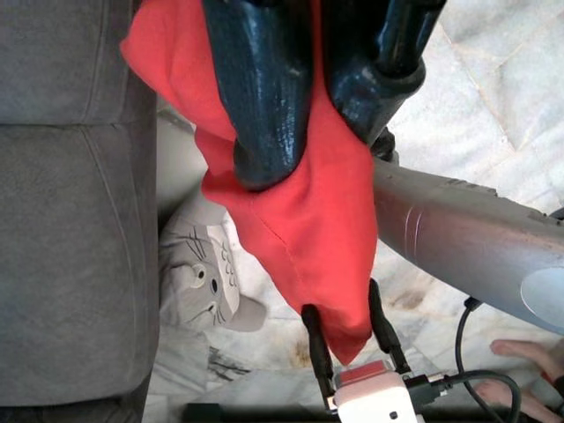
Identify whichever of the surface at x=519, y=78 and the surface at x=115, y=149 lies farther from the camera. In terms of distance to the camera, between the surface at x=519, y=78 and the surface at x=115, y=149 the larger belongs to the surface at x=519, y=78.
Tell me if the surface at x=543, y=144 is nearer to the camera than 70 cm. no
The surface at x=9, y=174 is how far from the surface at x=115, y=149? Answer in cm. Measured point to point, the surface at x=115, y=149 and the surface at x=9, y=174 are 11.3 cm apart.
Distance from camera: which is greater, the surface at x=47, y=56 or the surface at x=456, y=35? From the camera's viewpoint, the farther of the surface at x=47, y=56 and the surface at x=456, y=35 is the surface at x=456, y=35.
From the camera, how far is the surface at x=9, y=174? Answer in cm. The camera is separated from the surface at x=9, y=174 by 38.1 cm.
Report the depth value at the surface at x=64, y=166. Answer in cm. Measured from the camera, the surface at x=64, y=166 is 40.2 cm away.
